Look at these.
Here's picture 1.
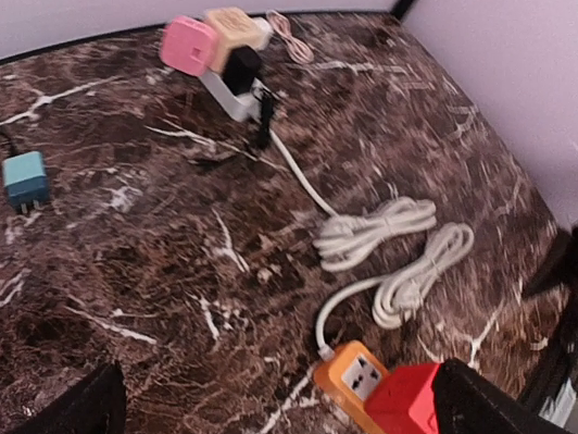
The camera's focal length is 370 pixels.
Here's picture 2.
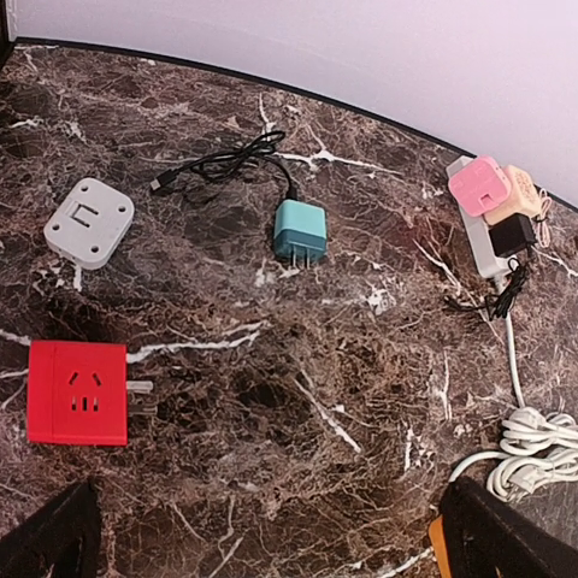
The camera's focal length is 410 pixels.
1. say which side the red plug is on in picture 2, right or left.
left
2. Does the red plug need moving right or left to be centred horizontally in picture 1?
left
